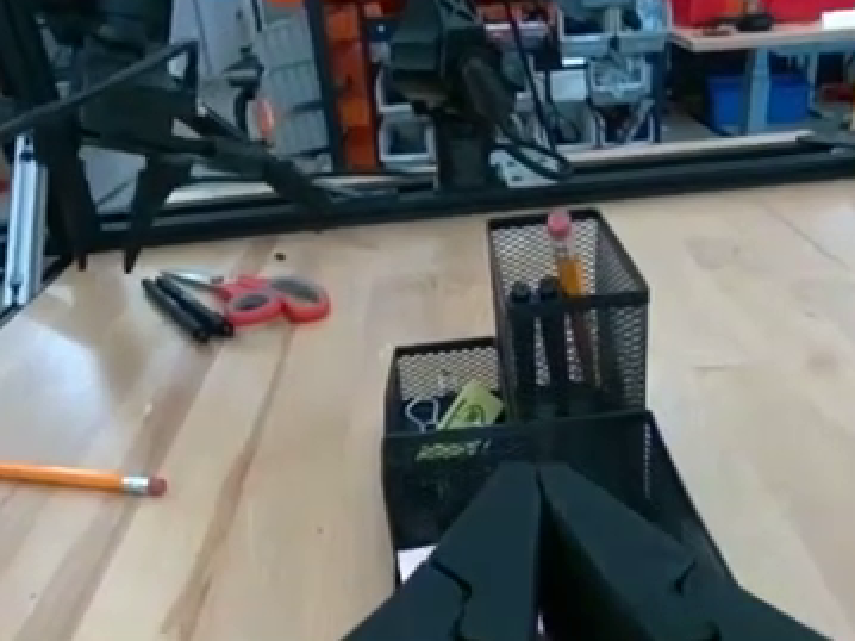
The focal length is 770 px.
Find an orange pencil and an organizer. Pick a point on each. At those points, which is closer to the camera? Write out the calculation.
Orange pencil: at (96, 480), depth ≈ 36.6 cm
Organizer: at (598, 320), depth ≈ 27.5 cm
Depths: 27.5 < 36.6
Closer to the camera: organizer
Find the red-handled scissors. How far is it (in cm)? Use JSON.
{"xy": [258, 299], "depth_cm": 53.2}
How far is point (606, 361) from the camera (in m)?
0.28
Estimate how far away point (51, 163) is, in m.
0.63
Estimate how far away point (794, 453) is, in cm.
34.1
